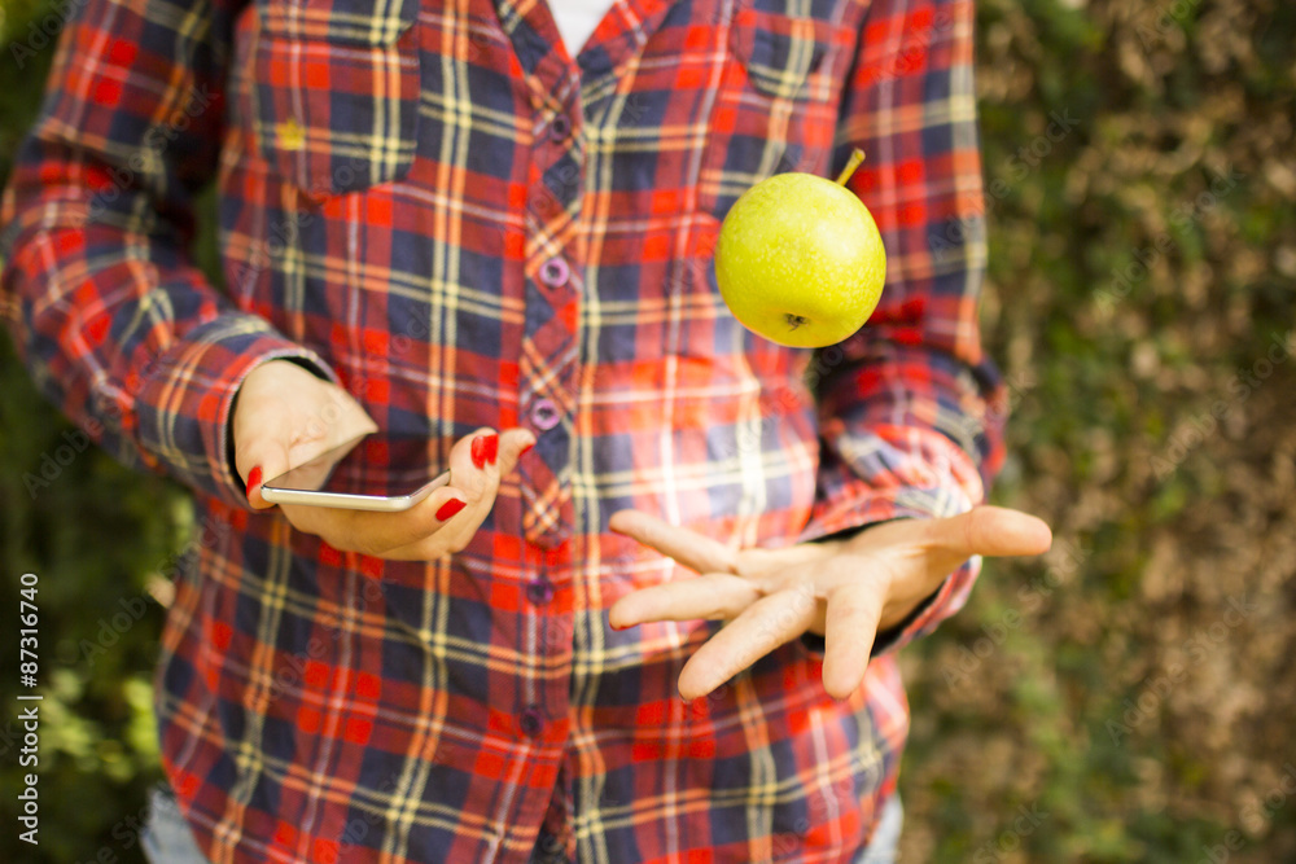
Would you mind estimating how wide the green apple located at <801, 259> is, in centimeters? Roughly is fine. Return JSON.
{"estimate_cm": 7}
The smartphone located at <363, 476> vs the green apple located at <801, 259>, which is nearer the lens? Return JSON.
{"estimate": "green apple"}
